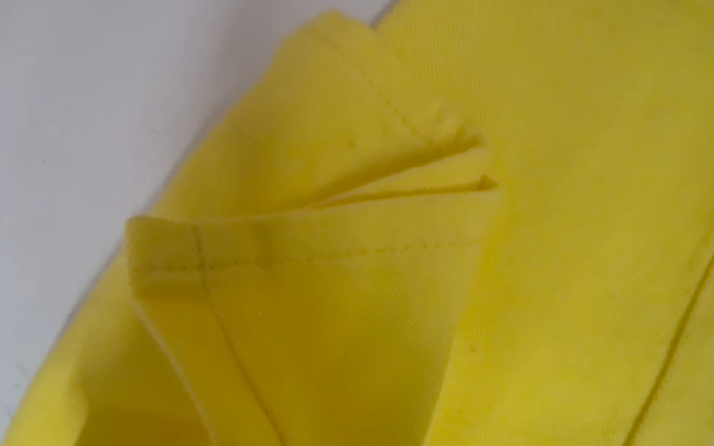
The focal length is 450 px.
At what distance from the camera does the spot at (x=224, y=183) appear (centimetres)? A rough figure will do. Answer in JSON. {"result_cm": 17}
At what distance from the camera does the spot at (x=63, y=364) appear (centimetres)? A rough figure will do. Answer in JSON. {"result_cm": 18}
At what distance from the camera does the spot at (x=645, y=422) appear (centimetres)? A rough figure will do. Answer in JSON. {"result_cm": 14}
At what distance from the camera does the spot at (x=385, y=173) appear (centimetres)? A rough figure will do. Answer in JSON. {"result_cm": 16}
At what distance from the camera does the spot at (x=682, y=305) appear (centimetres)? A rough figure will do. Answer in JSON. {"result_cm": 14}
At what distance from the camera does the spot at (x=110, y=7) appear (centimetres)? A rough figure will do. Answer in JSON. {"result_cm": 21}
